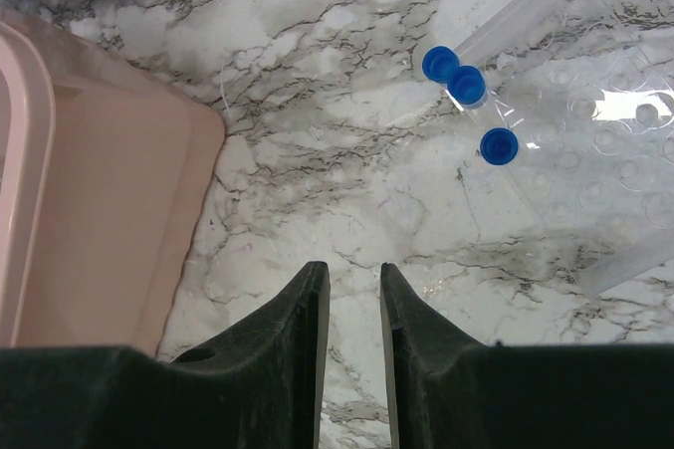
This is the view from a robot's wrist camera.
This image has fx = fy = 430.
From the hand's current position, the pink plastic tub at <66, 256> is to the left.
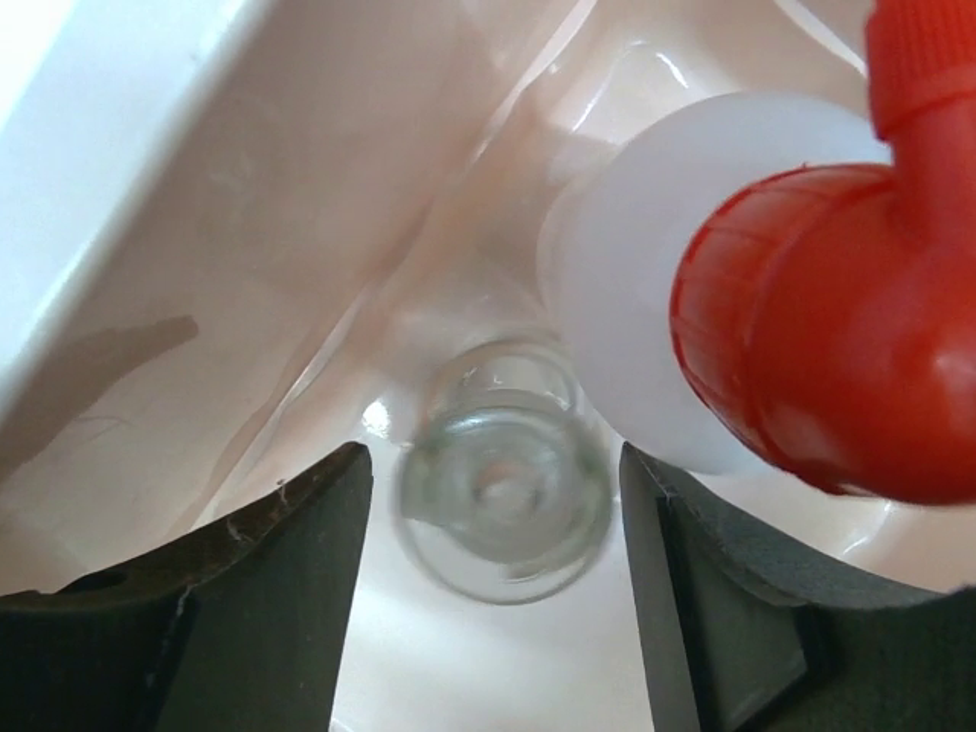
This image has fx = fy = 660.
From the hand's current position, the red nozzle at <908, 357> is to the right.
